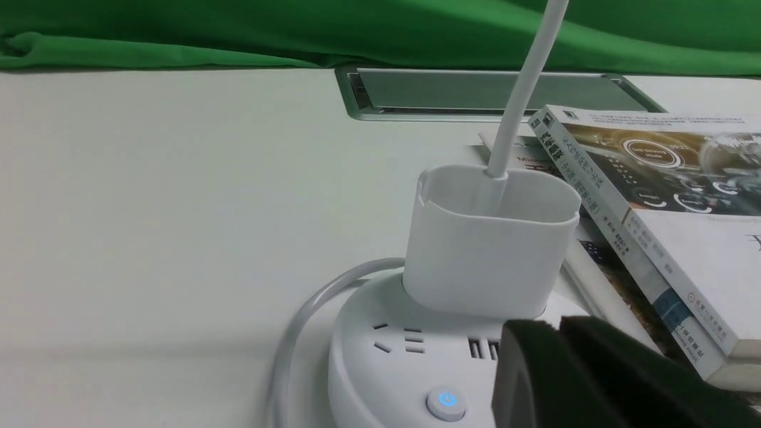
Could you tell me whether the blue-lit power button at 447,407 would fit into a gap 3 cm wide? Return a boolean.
true
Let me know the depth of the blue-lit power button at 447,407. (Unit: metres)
0.254
